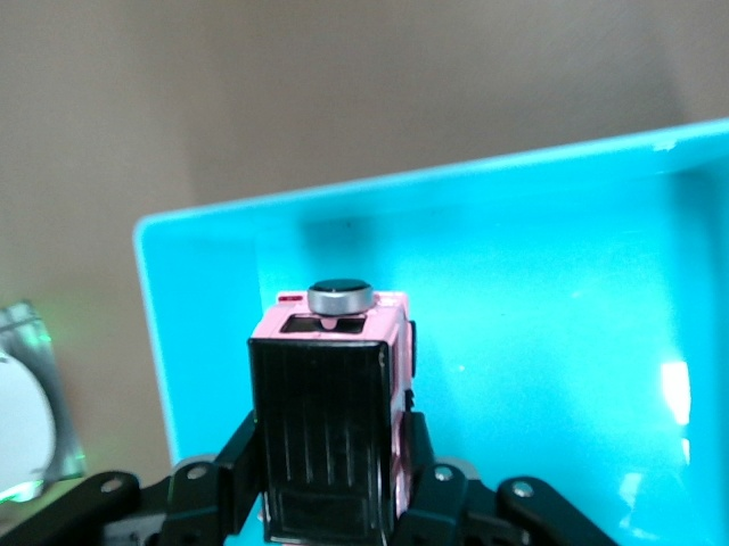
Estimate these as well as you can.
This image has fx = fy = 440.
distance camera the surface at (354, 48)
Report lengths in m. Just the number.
0.291

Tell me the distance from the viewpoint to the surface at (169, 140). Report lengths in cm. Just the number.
35.6

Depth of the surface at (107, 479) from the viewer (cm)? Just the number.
10.9

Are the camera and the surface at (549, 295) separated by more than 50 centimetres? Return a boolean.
False

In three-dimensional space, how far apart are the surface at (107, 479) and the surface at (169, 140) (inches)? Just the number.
12.2

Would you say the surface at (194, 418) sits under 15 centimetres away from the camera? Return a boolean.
False

